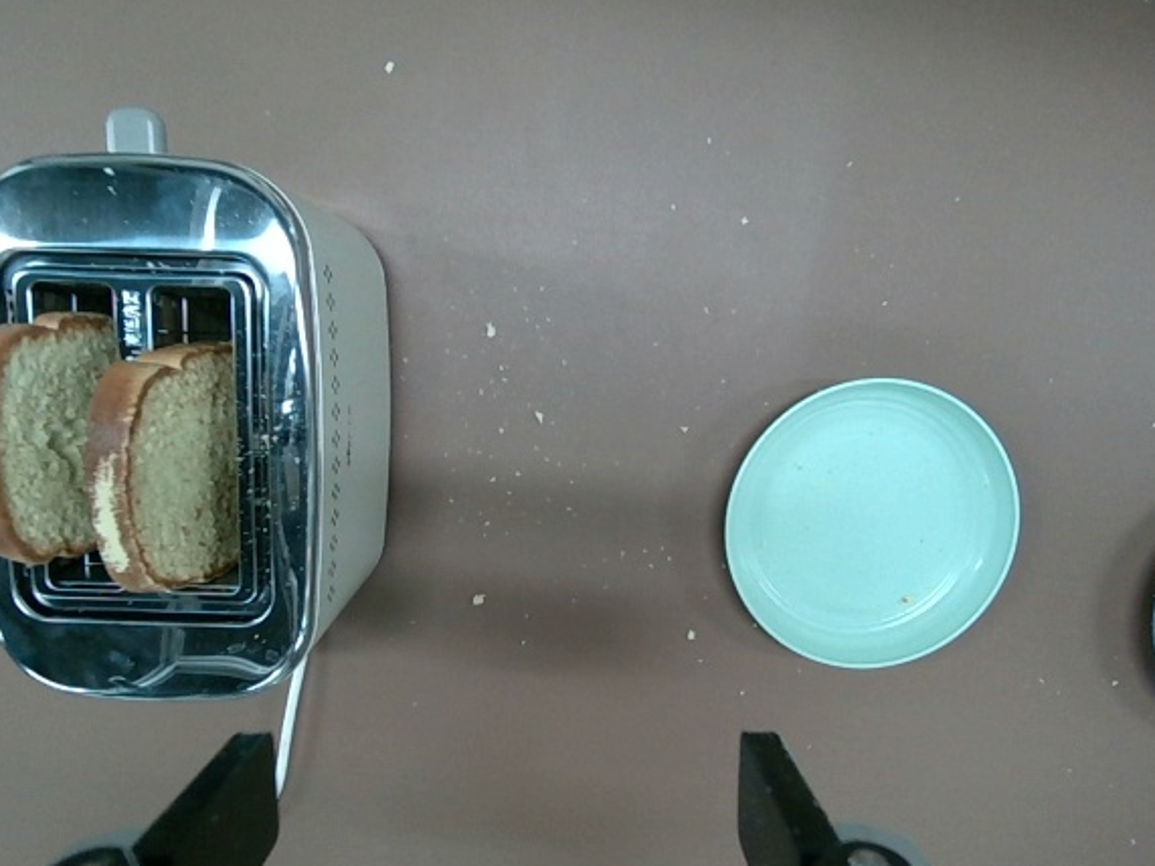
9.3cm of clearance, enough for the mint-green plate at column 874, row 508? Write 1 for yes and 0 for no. 0
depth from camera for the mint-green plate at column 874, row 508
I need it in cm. approximately 53.9cm
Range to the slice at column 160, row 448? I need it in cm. approximately 32.0cm
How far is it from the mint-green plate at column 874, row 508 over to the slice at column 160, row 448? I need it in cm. approximately 44.1cm
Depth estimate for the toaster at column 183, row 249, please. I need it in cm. approximately 33.3cm
